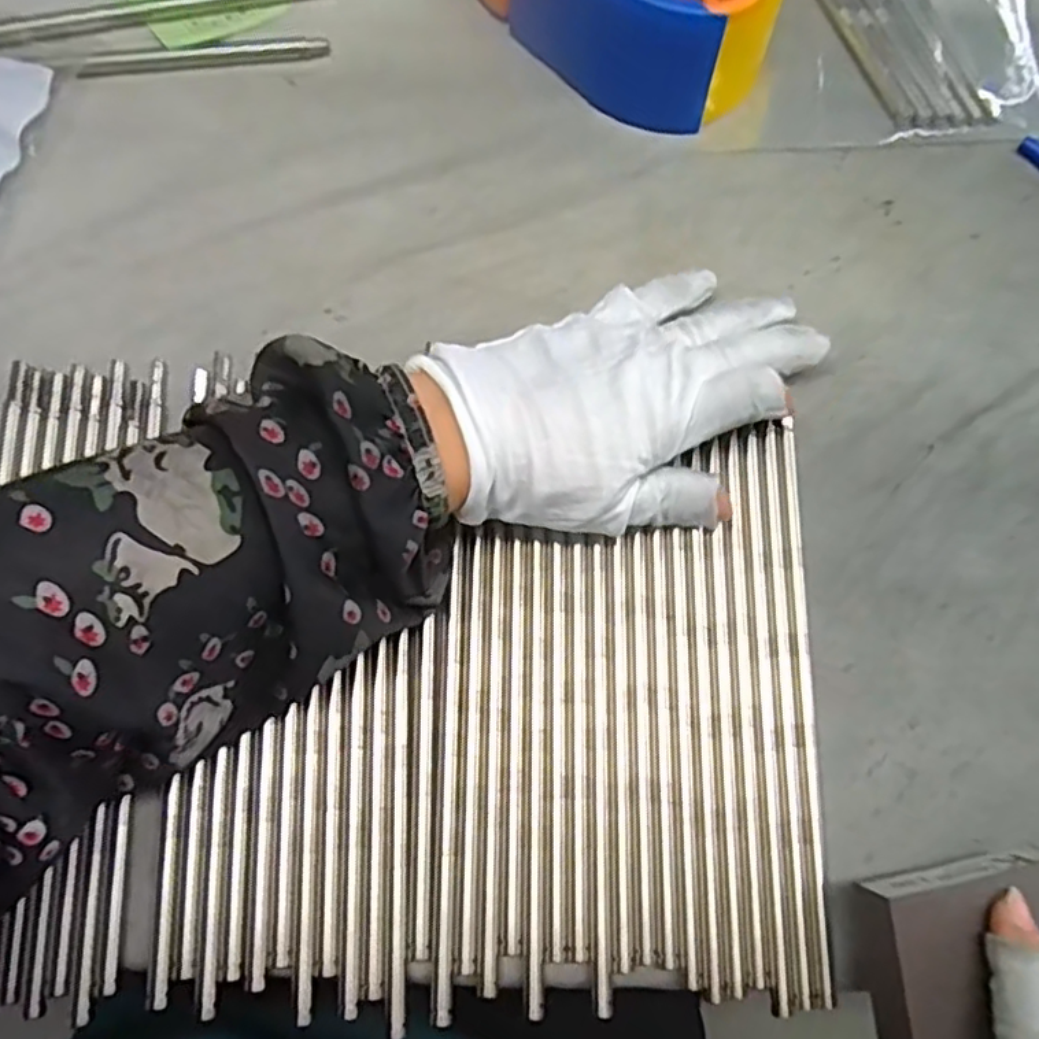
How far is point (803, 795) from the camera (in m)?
0.293
